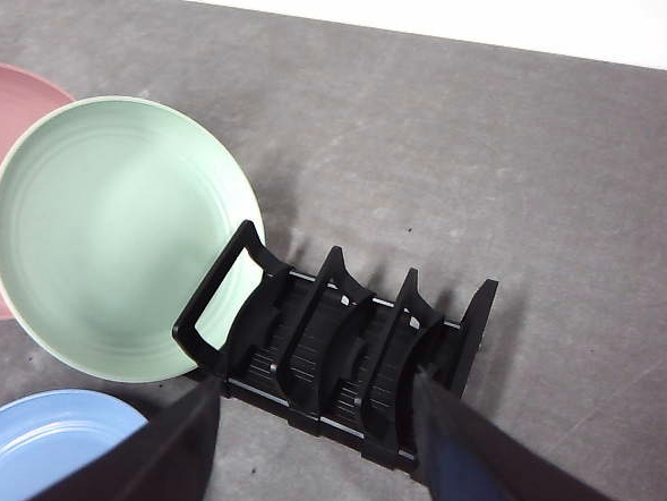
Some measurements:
Operator: So is the blue plate near [44, 435] left of the fingers, or right of them? Tell me briefly.
Robot: Left, judging by the image.
Operator: How far left or right should I steer the arm to line up with the green plate near [119, 198]? Answer in a sentence.
Robot: It comes to 14.1 cm left.
Operator: Tell me how far the end effector's fingertips are from the black plate rack near [318, 351]. Answer in a sentence.
Robot: Distance is 26.3 cm.
Operator: Tell me the distance between the camera and the blue plate near [44, 435]. Answer in a sentence.
Robot: It's roughly 37.8 cm from the lens.
